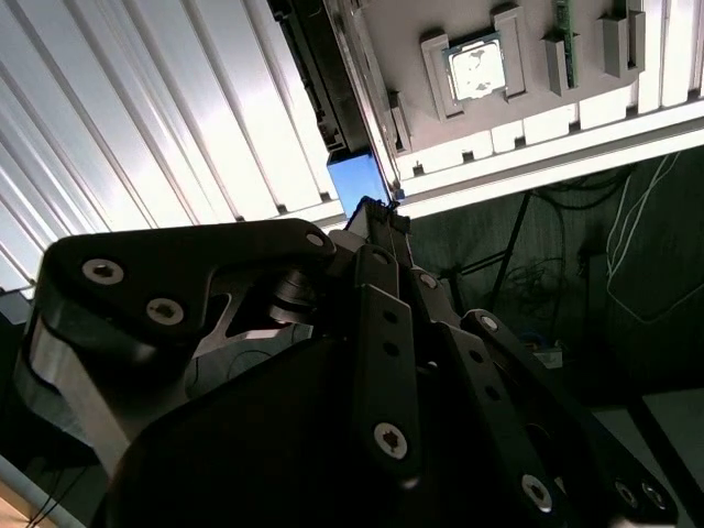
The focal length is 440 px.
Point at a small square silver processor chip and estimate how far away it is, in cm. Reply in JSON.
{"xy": [475, 63], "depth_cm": 28.4}
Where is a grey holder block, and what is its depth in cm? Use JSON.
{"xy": [509, 19], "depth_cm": 27.2}
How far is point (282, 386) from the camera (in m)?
0.076
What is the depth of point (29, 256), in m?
0.416
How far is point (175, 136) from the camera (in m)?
0.344
